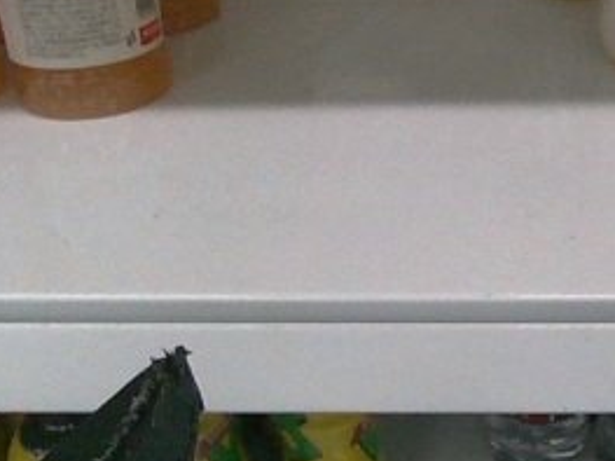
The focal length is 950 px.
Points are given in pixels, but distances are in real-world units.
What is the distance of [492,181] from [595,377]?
0.090 m

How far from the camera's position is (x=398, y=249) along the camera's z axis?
1.008 ft

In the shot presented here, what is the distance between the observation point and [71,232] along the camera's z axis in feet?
1.106

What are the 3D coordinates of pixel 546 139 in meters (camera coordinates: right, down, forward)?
(0.094, -0.036, 0.362)

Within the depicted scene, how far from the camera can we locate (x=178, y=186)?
35.7cm

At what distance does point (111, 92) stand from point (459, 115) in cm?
14.3

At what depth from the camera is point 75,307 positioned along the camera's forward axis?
0.999ft

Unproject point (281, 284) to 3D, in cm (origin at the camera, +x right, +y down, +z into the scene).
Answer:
(-0.7, 1.6, 29.7)

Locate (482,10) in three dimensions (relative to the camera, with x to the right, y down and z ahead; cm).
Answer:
(9.3, -11.7, 49.0)

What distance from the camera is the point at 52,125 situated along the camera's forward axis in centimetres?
41.0

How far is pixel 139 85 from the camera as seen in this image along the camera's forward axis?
41.2 cm

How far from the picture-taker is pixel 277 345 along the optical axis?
0.291 meters

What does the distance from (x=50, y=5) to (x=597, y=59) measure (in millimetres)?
235

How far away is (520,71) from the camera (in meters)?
0.420

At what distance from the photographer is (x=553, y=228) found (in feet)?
1.012
